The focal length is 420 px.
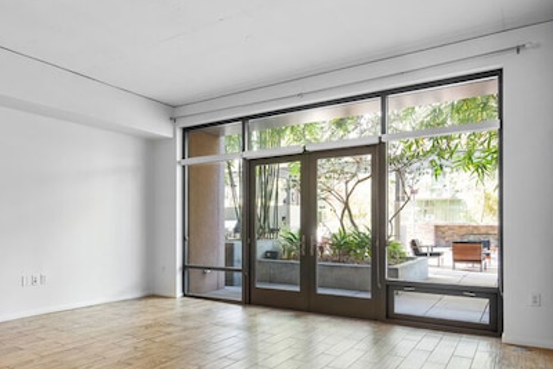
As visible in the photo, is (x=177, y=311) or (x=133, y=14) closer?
(x=133, y=14)

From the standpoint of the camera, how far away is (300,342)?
4.34 metres

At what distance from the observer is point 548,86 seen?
4593 millimetres

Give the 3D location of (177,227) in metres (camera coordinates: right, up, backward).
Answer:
(-1.72, -0.75, -7.00)

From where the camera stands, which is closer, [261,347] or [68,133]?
[261,347]

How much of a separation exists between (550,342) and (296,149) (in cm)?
364

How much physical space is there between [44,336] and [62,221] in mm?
1957

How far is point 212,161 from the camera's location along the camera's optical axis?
6.81 meters

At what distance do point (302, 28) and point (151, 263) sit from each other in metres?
4.72

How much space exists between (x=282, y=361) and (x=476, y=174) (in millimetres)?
3076

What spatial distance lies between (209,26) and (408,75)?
243cm

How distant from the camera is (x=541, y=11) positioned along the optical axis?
178 inches

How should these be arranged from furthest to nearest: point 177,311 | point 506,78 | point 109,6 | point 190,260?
point 190,260 > point 177,311 > point 506,78 > point 109,6

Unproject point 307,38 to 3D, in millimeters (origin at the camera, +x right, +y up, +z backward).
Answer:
(310, 1592, -4812)

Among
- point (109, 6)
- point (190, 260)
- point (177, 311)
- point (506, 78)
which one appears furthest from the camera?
point (190, 260)

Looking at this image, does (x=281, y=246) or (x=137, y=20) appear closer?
(x=137, y=20)

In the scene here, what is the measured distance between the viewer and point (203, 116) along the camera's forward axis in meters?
6.88

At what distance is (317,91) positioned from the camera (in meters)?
5.91

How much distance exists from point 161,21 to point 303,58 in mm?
1871

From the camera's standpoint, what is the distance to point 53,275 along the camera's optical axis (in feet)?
18.1

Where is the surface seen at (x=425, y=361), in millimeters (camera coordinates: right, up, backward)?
(1315, -1599, -3811)

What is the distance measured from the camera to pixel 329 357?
3.85m

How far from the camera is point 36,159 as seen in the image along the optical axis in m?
5.47
